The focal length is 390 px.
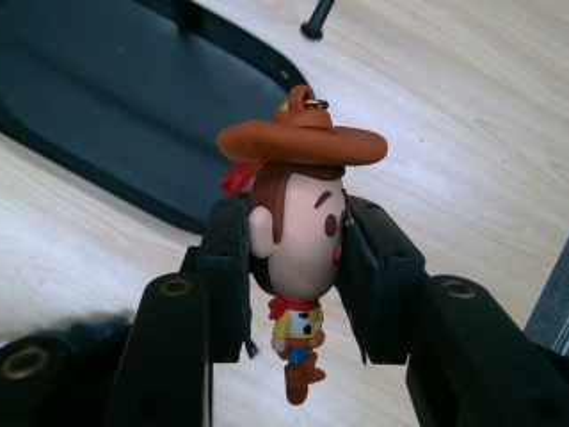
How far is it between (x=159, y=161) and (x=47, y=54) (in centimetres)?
12.2

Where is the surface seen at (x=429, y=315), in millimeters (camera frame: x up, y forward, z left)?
(-18, 70, -26)

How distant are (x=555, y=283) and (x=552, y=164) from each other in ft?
3.071

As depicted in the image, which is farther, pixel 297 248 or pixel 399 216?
pixel 399 216

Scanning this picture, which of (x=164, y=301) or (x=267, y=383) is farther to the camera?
(x=267, y=383)

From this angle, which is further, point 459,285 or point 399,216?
point 399,216

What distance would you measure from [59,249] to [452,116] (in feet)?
1.123

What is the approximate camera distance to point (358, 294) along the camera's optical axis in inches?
3.41

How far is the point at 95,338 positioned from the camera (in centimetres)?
29.8

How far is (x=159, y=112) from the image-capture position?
11.97 inches

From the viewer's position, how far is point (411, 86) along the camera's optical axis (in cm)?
33.0

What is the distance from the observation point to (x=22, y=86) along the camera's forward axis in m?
0.292

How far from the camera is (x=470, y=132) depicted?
0.337m

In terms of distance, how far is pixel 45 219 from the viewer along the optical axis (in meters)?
0.296

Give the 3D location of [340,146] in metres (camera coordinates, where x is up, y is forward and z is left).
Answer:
(0.015, 0.086, -0.012)

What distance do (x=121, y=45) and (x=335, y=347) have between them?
0.301m

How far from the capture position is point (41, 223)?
296mm
